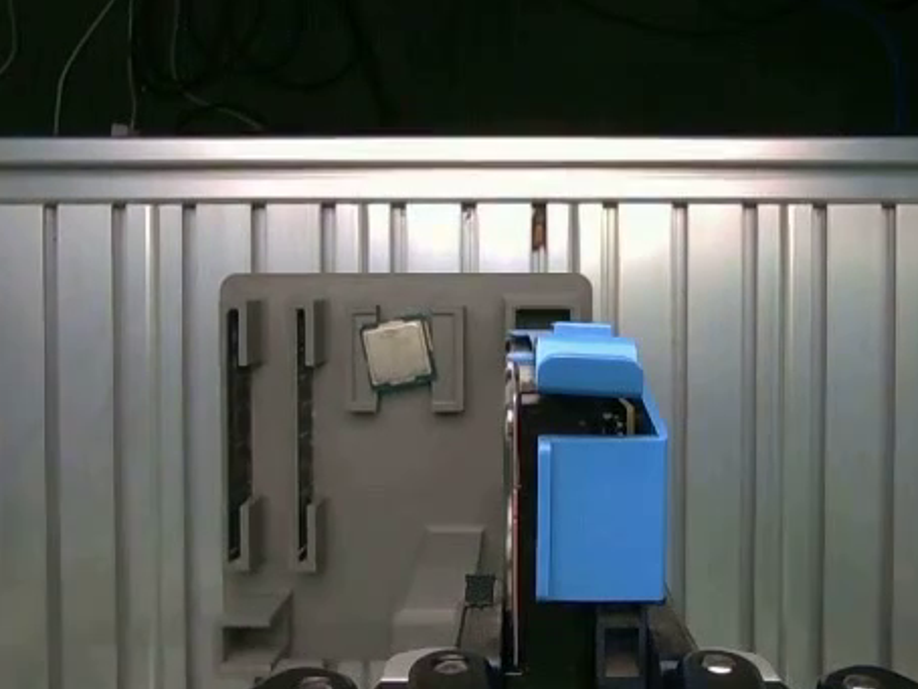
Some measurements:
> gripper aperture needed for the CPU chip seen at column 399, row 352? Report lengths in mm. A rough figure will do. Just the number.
35
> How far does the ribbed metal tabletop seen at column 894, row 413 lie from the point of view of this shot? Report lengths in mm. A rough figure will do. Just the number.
453
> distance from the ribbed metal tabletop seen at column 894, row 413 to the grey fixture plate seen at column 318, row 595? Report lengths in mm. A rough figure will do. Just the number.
342
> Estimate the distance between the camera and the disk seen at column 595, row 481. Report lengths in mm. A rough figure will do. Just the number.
117
